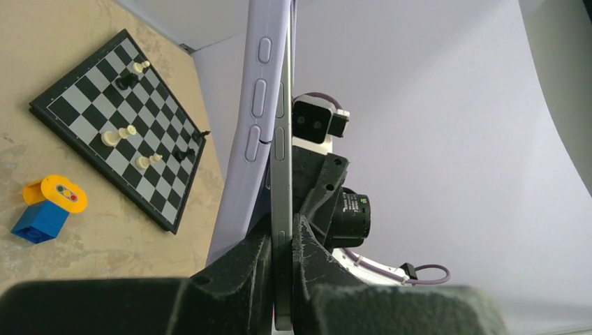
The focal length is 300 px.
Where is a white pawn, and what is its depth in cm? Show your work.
Position in the image: (109, 137)
Endpoints: (102, 140), (136, 132)
Apparent span = √((136 − 102)² + (140 − 132)²) = 35 px
True span ≈ 5.7 cm
Depth = focal length × true span ÷ apparent span = 300 × 5.7 ÷ 35 = 48.9 cm
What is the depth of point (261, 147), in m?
0.101
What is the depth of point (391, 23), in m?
0.843
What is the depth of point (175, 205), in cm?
61.9
